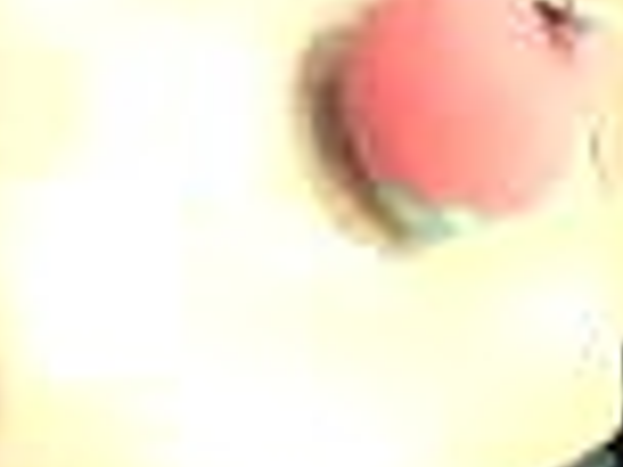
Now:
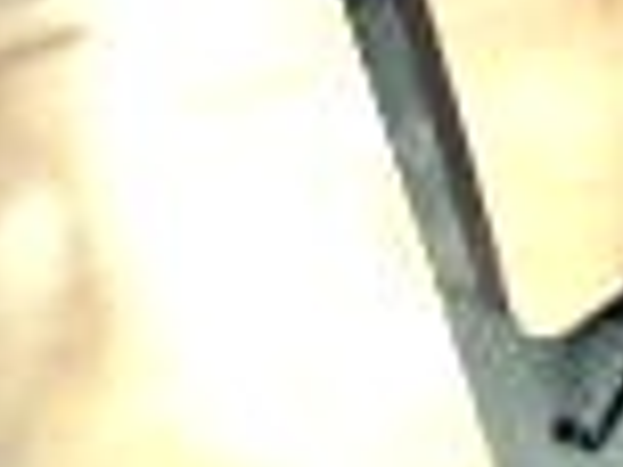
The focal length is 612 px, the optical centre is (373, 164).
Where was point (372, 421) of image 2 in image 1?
[584, 343]
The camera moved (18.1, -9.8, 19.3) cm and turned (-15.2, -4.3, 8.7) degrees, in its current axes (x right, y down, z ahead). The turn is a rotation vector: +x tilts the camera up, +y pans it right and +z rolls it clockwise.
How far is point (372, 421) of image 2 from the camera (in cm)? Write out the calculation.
In image 1: (584, 343)
Lens distortion: too large to triangulate
Depth ≈ 20.3 cm
